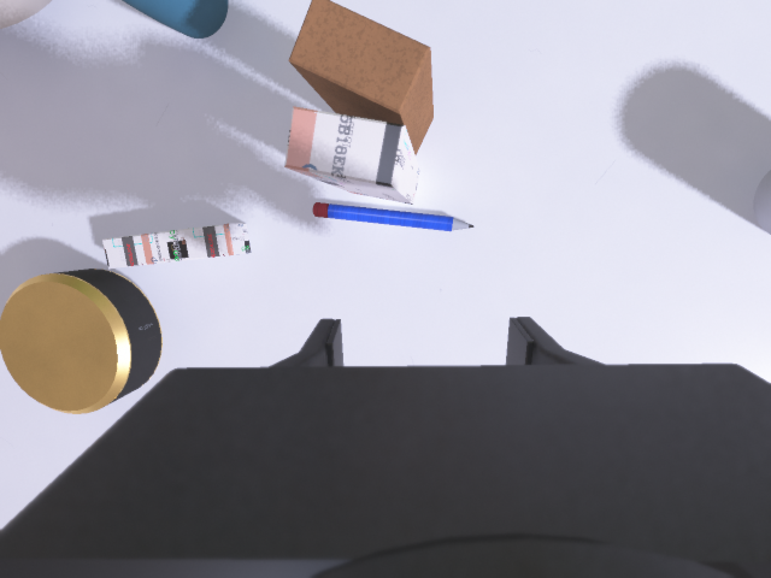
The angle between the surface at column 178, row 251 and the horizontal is 0°.
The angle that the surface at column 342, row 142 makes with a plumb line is 90°.
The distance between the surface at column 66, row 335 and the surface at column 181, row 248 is 0.083 m.
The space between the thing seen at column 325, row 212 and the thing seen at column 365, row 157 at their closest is 0.004 m.
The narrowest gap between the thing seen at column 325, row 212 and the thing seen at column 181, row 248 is 0.043 m.
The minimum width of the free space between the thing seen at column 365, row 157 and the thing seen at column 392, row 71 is 0.007 m.
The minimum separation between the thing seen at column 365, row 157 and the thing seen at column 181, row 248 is 0.067 m.
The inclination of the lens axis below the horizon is 78°.
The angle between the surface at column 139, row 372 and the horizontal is 89°.
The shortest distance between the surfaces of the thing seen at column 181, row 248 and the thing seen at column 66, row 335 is 0.009 m.
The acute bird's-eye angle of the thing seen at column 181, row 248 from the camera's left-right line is 6°.
